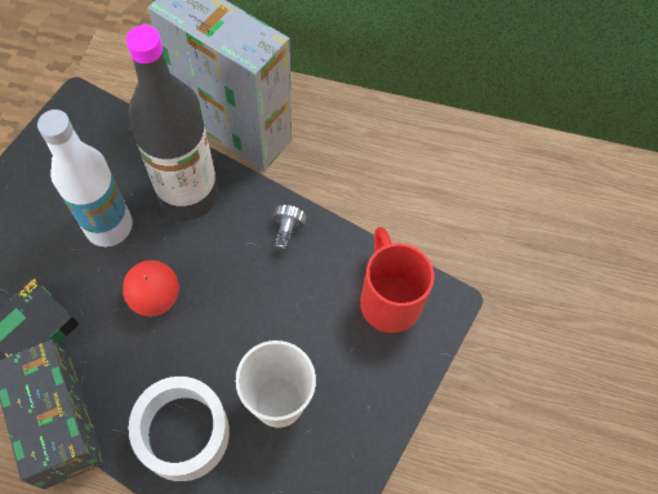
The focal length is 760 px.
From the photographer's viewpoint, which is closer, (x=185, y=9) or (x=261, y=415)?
(x=261, y=415)

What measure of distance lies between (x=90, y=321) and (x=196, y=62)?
12.73 inches

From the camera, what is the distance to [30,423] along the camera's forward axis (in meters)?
0.742

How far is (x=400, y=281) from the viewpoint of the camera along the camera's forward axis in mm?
894

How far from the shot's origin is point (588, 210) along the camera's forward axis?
0.946 meters

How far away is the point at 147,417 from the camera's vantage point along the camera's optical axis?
0.803 m

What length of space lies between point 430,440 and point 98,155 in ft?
1.531

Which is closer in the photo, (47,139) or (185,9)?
(47,139)

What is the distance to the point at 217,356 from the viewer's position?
855mm

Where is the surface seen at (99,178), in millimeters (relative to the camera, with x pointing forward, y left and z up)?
(782, 242, 72)

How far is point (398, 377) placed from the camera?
2.801 ft

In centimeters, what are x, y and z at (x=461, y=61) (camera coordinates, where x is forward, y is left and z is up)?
(119.6, -20.7, 29.2)

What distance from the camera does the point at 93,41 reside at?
3.376 ft

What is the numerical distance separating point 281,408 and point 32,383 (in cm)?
26.4

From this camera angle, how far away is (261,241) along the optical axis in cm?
91.3

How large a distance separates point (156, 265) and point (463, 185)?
1.281ft
